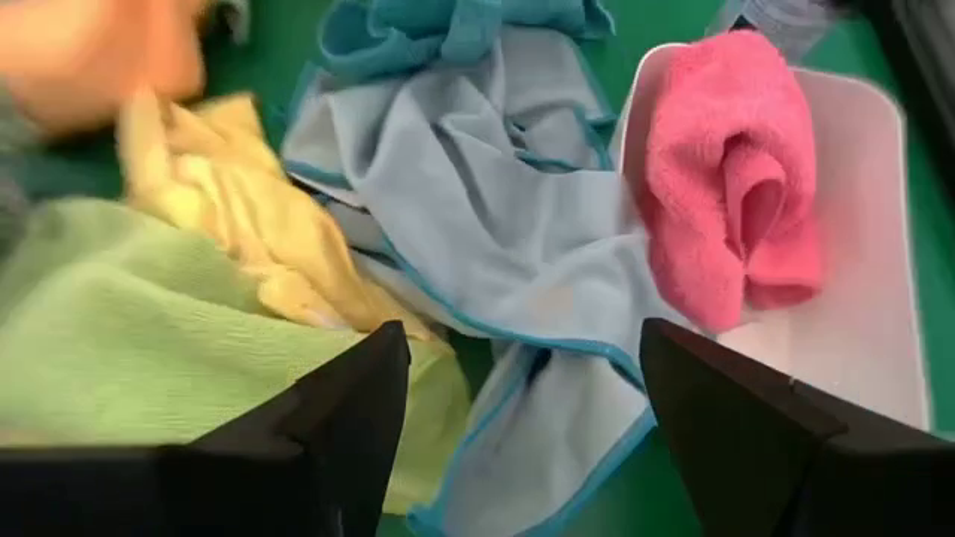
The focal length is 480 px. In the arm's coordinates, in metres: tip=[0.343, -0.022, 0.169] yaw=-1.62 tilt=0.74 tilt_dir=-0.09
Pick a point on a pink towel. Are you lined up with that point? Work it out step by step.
Pink towel: at (731, 172)
Where the gripper would land, going straight down: (488, 405)
Gap right in the image ≈ 0.111 m
Gap up in the image ≈ 0.099 m
Image right, in the arm's axes = (cos(yaw), sin(yaw)) = (cos(-1.62), sin(-1.62)) = (-0.049, -0.999)
Image up, in the arm's axes = (-sin(yaw), cos(yaw)) = (0.999, -0.049)
Move = gap right · image right + gap up · image up = 0.111 · (-0.049, -0.999) + 0.099 · (0.999, -0.049) = (0.093, -0.116) m
Target = tip + move = (0.343, -0.022) + (0.093, -0.116) = (0.436, -0.138) m
Length of the move = √(0.093² + (-0.116)²) = 0.149 m
Lined up (within 0.02 m)? 0.149 ≥ 0.02, so no
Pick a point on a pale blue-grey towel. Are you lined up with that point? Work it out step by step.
Pale blue-grey towel: at (493, 254)
Where the gripper would land, going straight down: (488, 405)
Gap right in the image ≈ 0.004 m
Gap up in the image ≈ 0.083 m
Image right, in the arm's axes = (cos(yaw), sin(yaw)) = (cos(-1.62), sin(-1.62)) = (-0.049, -0.999)
Image up, in the arm's axes = (-sin(yaw), cos(yaw)) = (0.999, -0.049)
Move = gap right · image right + gap up · image up = 0.004 · (-0.049, -0.999) + 0.083 · (0.999, -0.049) = (0.083, -0.008) m
Target = tip + move = (0.343, -0.022) + (0.083, -0.008) = (0.426, -0.030) m
Length of the move = √(0.083² + (-0.008)²) = 0.083 m
Lined up (within 0.02 m)? 0.083 ≥ 0.02, so no
